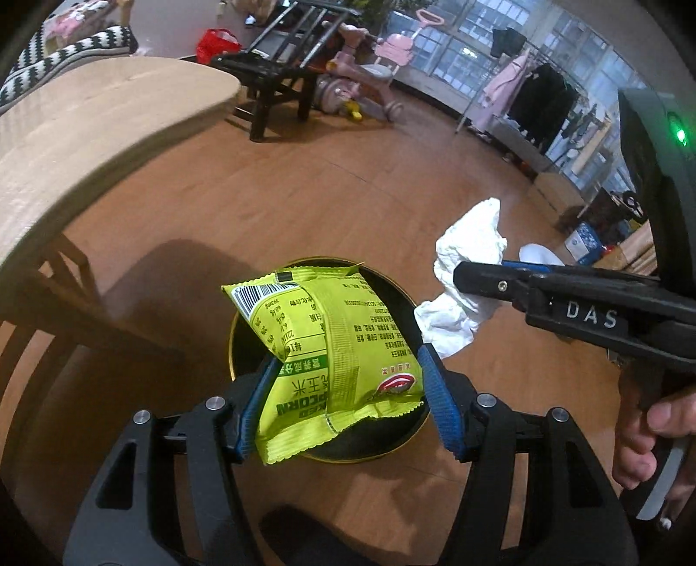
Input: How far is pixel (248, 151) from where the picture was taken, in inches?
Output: ~32.8 in.
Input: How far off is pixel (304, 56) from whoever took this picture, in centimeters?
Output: ~79.7 cm.
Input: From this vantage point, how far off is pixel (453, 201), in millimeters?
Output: ~1158 mm.
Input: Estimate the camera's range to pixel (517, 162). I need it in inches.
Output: ~93.0 in.
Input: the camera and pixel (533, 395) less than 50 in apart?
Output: Yes.
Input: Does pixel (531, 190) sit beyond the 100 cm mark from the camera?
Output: Yes.
